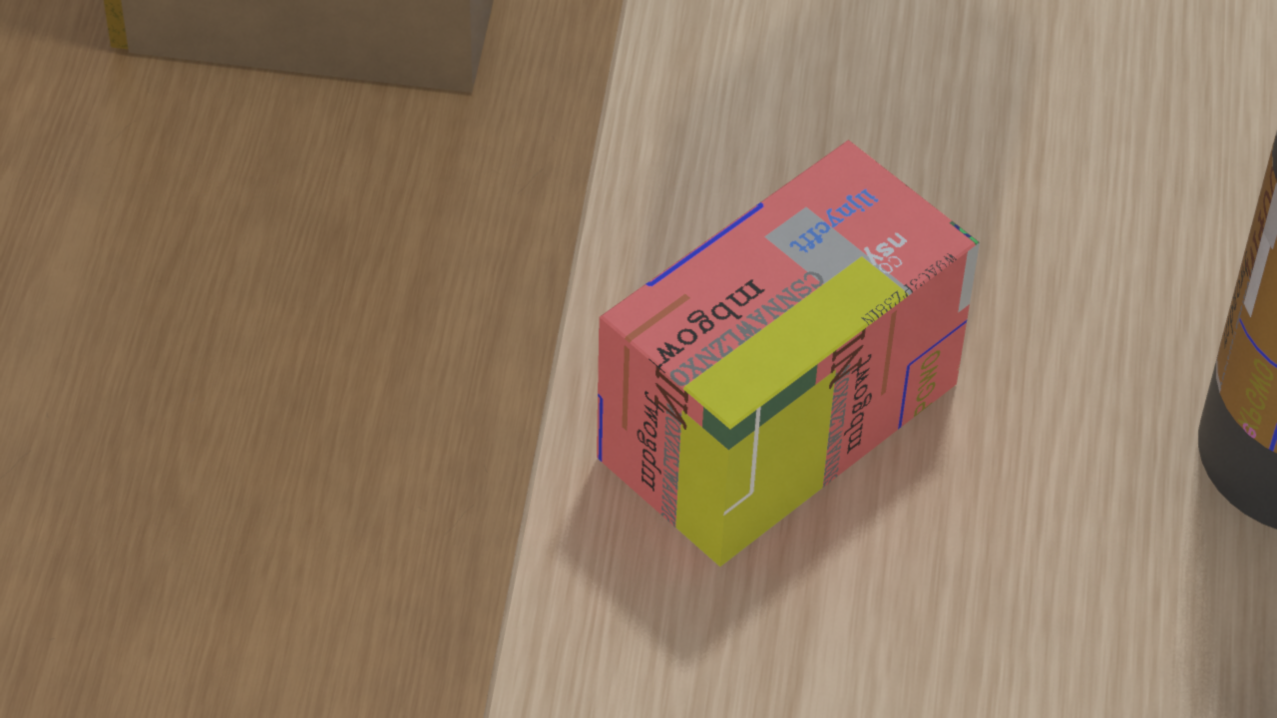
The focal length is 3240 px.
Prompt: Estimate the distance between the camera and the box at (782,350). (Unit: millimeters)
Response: I'd say 1067 millimetres.

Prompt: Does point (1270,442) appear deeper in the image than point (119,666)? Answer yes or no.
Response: No.

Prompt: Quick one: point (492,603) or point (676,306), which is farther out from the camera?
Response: The more distant is point (492,603).

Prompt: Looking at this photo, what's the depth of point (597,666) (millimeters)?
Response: The camera is 1085 millimetres from point (597,666).

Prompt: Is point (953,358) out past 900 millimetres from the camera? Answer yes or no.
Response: Yes.

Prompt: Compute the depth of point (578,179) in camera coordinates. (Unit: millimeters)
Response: Maybe 2414 millimetres.

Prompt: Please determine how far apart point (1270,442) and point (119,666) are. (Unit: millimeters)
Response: Straight line: 1201 millimetres.

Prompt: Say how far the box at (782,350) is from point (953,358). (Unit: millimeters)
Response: Roughly 100 millimetres.

